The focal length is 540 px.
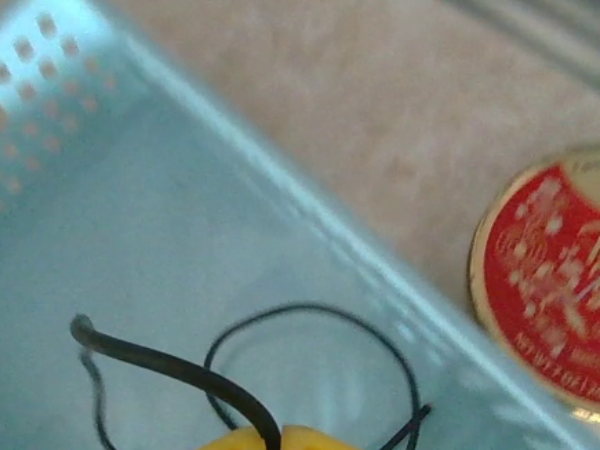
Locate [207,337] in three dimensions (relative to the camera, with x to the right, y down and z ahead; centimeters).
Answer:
(-4.3, 5.2, 24.9)

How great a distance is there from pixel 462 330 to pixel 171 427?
150 mm

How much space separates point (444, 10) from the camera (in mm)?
276

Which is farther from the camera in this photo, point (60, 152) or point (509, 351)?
point (60, 152)

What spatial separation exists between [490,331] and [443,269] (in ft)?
0.17

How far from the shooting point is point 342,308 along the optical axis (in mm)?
239

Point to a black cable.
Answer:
(171, 367)

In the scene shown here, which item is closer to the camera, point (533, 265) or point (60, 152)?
point (533, 265)

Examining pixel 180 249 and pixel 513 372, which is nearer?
pixel 513 372

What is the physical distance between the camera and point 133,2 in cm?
32.2

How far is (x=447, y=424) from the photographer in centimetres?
21.7

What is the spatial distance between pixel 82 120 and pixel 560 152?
0.746 feet

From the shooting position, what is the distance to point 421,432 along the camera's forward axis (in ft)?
0.72

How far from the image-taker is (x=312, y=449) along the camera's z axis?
8.0 centimetres

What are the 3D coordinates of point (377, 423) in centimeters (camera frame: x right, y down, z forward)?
(3.2, 8.2, 22.3)

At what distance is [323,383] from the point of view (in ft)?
0.76

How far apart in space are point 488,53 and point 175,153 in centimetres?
15.9

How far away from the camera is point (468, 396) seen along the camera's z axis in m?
0.22
